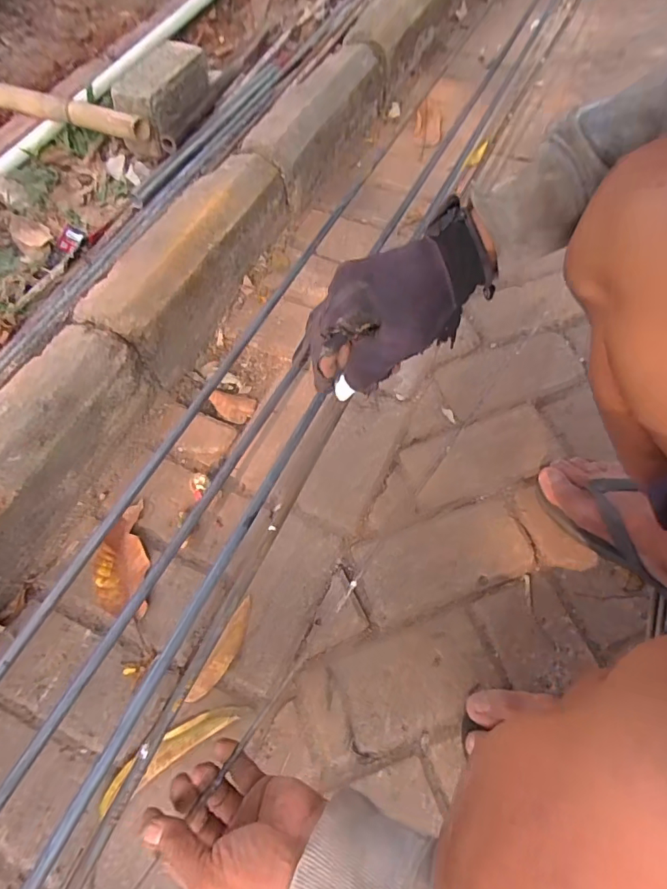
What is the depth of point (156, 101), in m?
0.815
